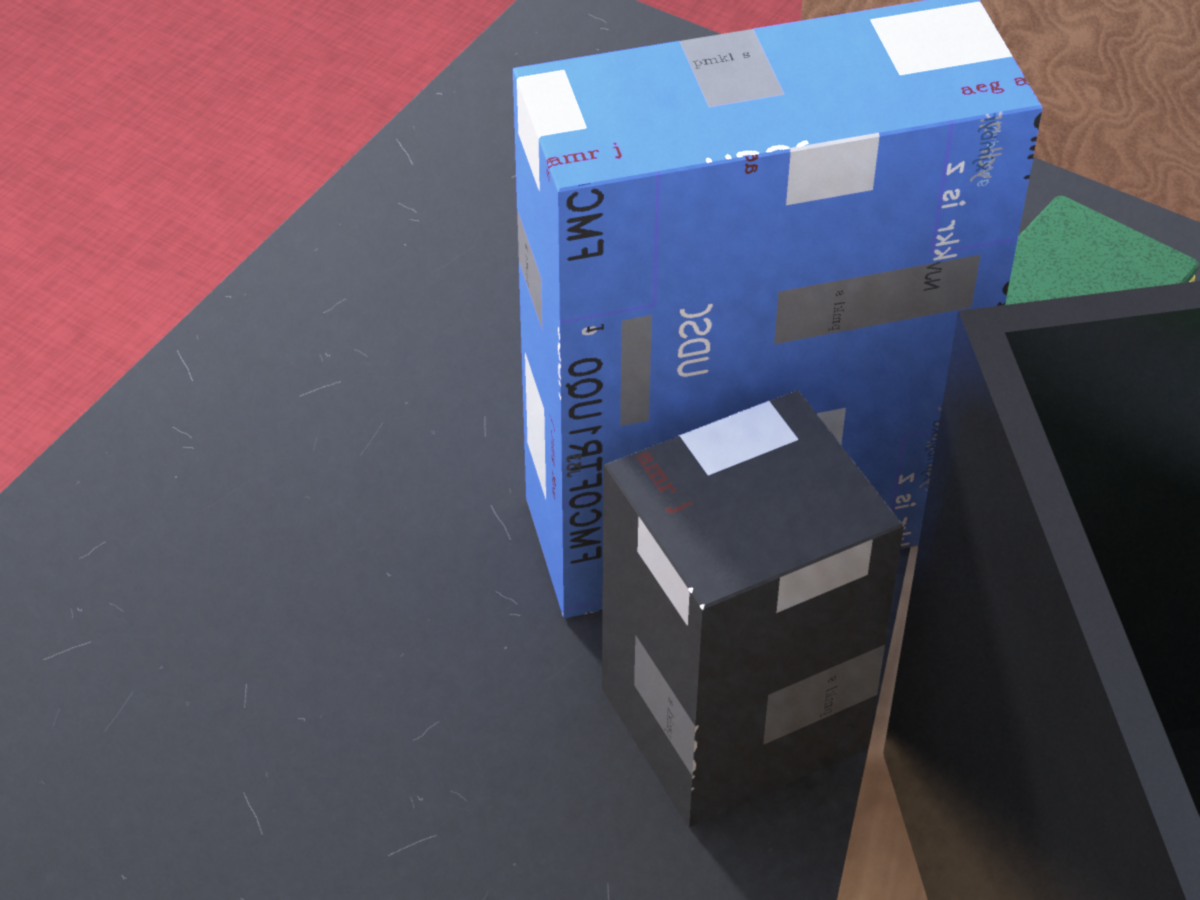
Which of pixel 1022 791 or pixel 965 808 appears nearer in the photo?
pixel 1022 791

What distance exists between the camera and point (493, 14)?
2.083 m

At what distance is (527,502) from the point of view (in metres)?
0.888

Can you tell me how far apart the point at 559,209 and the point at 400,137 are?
13.55 inches

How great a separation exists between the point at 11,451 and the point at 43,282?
0.179 metres

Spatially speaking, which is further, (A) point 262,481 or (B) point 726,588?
(A) point 262,481

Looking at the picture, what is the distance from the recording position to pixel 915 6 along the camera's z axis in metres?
0.751

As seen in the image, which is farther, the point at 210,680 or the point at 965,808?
the point at 210,680

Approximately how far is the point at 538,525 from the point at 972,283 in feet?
0.640

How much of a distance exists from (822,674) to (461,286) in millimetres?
279

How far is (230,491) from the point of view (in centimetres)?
89.3

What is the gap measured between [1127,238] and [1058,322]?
1.050 ft

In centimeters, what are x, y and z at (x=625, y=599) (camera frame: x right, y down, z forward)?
(0.8, 4.9, 76.9)

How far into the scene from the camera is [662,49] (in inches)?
29.00

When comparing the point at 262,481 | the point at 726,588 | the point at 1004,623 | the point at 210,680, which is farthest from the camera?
the point at 262,481

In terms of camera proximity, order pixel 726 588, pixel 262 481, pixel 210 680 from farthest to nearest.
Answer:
pixel 262 481
pixel 210 680
pixel 726 588

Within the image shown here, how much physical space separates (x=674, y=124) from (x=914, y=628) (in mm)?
178

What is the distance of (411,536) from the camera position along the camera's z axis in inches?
34.61

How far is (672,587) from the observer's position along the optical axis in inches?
28.38

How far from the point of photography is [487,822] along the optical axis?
0.796 meters

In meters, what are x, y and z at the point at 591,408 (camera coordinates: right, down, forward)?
(-0.003, -0.014, 0.770)

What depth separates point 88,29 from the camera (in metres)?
2.067

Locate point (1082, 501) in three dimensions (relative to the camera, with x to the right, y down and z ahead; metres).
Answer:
(0.147, 0.016, 0.708)
